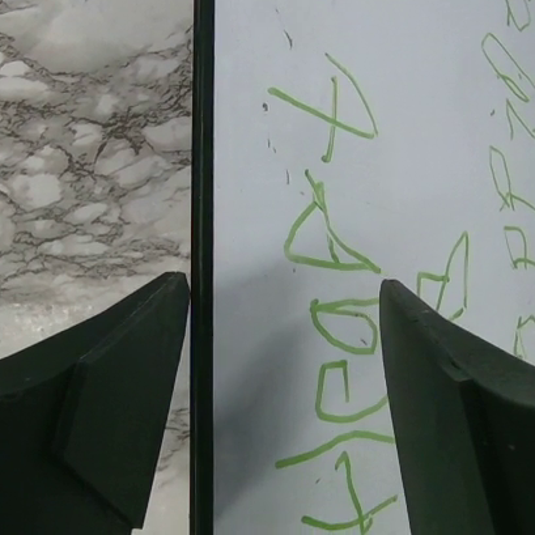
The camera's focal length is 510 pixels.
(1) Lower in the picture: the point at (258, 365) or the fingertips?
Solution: the point at (258, 365)
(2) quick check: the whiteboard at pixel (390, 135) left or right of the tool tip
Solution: right
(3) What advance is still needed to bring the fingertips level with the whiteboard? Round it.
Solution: 0.10 m
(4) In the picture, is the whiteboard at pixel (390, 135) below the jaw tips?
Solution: no
